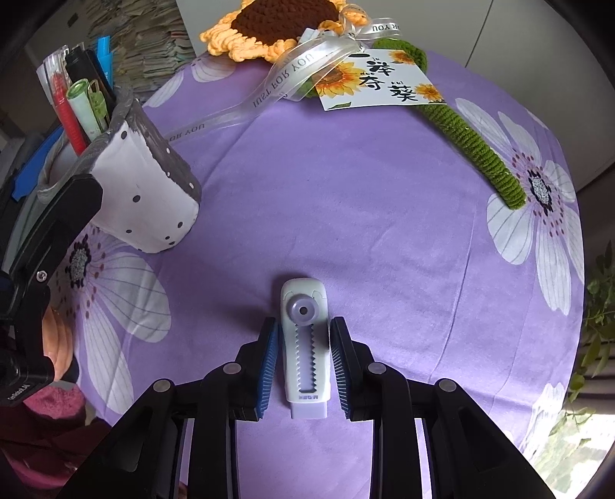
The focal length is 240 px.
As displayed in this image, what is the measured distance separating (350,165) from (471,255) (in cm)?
11.0

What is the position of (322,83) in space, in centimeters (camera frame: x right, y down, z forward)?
(1.4, -14.4, 15.0)

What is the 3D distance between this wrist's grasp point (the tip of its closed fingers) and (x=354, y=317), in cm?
2.8

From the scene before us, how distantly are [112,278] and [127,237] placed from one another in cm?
6.4

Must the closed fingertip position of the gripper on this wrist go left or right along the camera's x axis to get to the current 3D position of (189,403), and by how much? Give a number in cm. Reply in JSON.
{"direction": "left", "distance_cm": 4.2}

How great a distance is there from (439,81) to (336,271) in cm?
27.8

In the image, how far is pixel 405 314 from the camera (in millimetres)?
131

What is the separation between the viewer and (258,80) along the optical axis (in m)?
0.193

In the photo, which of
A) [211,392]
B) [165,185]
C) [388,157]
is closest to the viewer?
[211,392]

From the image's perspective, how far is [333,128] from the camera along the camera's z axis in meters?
0.169

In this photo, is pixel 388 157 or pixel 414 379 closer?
pixel 414 379

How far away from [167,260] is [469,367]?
21.9 centimetres

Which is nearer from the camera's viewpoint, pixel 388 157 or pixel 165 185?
pixel 165 185

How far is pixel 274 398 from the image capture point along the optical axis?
0.400ft

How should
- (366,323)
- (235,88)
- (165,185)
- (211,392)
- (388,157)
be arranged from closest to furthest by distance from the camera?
(211,392) → (165,185) → (366,323) → (388,157) → (235,88)

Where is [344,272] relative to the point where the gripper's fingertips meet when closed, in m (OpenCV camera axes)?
(0.022, -0.031, 0.010)

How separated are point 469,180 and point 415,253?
92 millimetres

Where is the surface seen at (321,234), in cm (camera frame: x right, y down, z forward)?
(1.0, -1.7, 14.6)

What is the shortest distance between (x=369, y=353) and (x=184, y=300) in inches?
4.53

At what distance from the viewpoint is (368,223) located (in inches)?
5.79

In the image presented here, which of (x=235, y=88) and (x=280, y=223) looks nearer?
(x=280, y=223)

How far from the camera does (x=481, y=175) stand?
6.16 inches

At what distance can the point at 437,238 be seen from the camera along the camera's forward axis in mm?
143

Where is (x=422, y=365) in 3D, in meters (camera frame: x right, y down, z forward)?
(0.071, 0.063, 0.123)

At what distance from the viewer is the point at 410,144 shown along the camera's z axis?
164mm

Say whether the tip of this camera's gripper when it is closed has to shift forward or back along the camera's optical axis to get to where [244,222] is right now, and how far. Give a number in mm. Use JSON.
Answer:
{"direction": "forward", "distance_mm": 20}

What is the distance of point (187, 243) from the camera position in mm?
147
